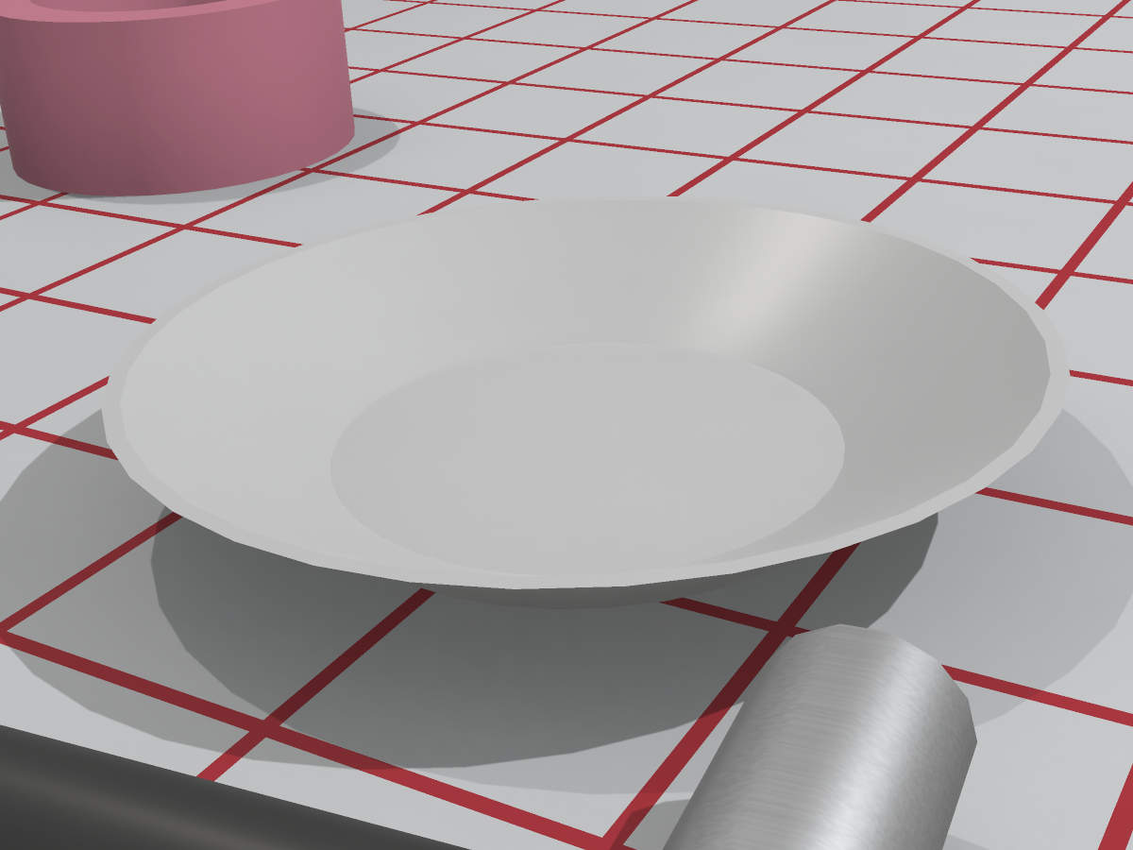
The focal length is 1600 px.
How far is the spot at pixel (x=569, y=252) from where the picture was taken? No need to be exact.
34 cm

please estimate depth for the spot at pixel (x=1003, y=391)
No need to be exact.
26 cm

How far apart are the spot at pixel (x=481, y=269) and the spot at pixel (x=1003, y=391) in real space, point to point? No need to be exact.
12 cm

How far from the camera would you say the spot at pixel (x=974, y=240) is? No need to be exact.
38 cm

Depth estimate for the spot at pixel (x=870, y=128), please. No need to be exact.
47 cm

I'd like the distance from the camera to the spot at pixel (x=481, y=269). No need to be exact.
33 cm

